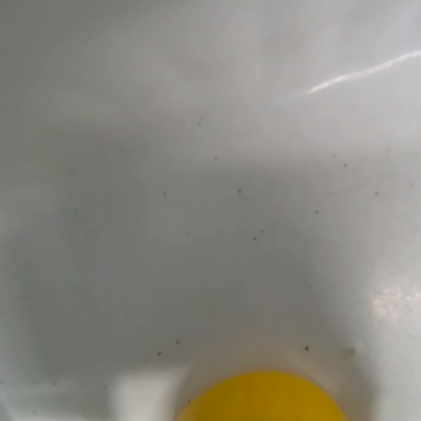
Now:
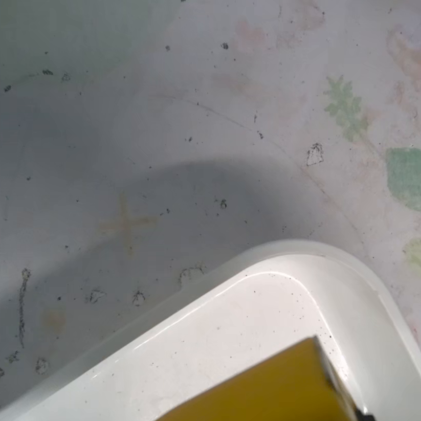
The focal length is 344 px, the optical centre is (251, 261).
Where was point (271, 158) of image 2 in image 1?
out of view
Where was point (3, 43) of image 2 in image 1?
out of view
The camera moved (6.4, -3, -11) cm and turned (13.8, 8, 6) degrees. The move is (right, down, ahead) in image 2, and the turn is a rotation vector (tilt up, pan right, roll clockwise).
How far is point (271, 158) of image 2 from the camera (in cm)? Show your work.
Same point in image 1: out of view, so can't triangulate
Depth by eye ~ 19.7 cm
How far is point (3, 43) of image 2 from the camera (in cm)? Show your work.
Same point in image 1: out of view, so can't triangulate
Depth by eye ~ 17.0 cm
